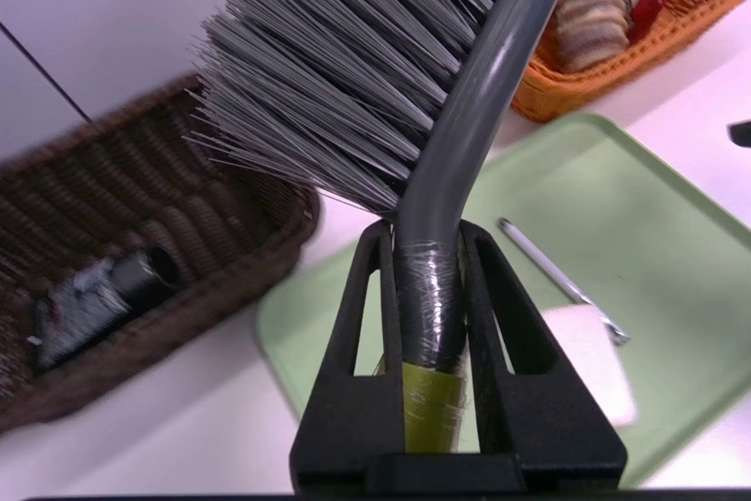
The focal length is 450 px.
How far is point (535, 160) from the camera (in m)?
0.43
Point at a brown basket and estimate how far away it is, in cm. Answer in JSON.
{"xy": [117, 188], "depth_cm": 39.4}
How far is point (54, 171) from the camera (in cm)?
35.6
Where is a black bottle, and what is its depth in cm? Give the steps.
Position in the image: (123, 286)
Opposite edges: (32, 341), (170, 257)
Apparent span = √((170 - 32)² + (341 - 257)²) = 162 px
Real span ≈ 13.2 cm
Distance from the camera = focal length · real span / apparent span = 450 · 13.2 / 162 = 36.7 cm
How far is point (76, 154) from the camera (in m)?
0.36
